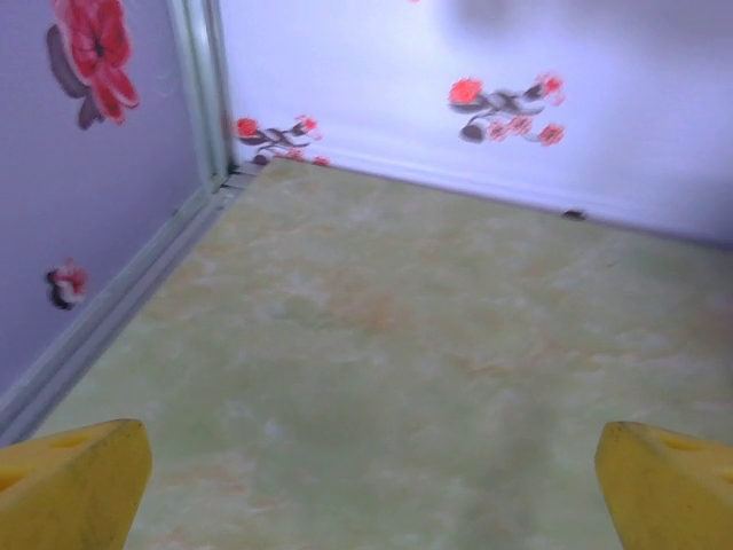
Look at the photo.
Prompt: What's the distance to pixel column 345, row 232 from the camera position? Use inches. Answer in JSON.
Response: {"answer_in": 16.8}

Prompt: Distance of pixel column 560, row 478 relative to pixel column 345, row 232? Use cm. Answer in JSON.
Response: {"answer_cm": 26.5}

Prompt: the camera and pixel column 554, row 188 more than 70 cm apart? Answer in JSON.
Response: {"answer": false}

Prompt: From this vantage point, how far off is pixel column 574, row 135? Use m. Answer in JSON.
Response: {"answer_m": 0.432}

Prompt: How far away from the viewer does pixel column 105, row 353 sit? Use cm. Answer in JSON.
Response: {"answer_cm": 30.7}

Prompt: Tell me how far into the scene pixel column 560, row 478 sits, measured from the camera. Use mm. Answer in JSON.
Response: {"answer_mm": 268}

